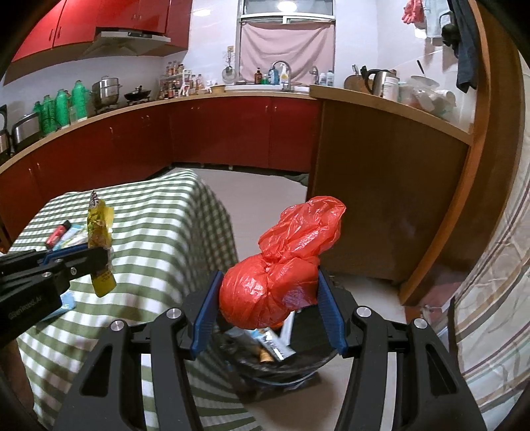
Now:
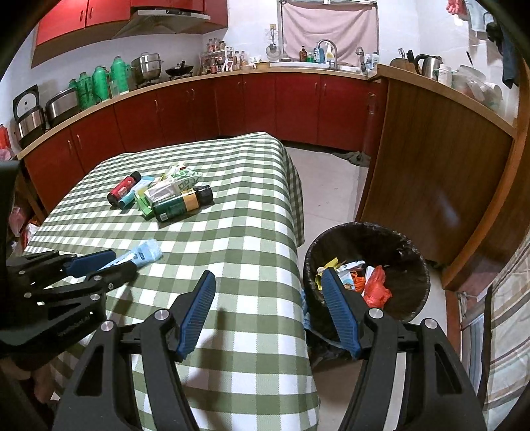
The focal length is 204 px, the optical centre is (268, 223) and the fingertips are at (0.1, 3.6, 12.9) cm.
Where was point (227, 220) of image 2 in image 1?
[117, 276]
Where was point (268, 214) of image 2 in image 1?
[150, 270]
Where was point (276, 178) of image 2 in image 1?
[172, 229]
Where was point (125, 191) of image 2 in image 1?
[57, 240]
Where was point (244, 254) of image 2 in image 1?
[124, 309]
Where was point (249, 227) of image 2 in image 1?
[130, 284]
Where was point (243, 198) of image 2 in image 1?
[133, 254]
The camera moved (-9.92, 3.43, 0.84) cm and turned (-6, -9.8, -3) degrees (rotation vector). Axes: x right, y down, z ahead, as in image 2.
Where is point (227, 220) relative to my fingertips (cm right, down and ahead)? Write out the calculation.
Match in image 1: (117, 276)
Lens distortion: too large to triangulate
Depth ≈ 20.0 cm
Right of the camera = (x - centre x) × depth / focal length = (227 - 268) × 20.0 / 204 = -4.0 cm
Down from the camera = (y - centre y) × depth / focal length = (220 - 223) × 20.0 / 204 = -0.3 cm
Offset = (right, down, depth) - fingertips = (-4.0, -0.3, 20.0) - (0.1, 3.6, 12.9) = (-4.1, -3.9, 7.1) cm
Between the fingers? no
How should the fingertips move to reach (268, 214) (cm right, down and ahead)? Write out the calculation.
Match in image 1: (150, 270)
Lens distortion: too large to triangulate
Depth ≈ 21.2 cm
Right of the camera = (x - centre x) × depth / focal length = (268 - 268) × 21.2 / 204 = 0.0 cm
Down from the camera = (y - centre y) × depth / focal length = (214 - 223) × 21.2 / 204 = -0.9 cm
Offset = (right, down, depth) - fingertips = (0.0, -0.9, 21.2) - (0.1, 3.6, 12.9) = (-0.1, -4.5, 8.3) cm
Between the fingers? no
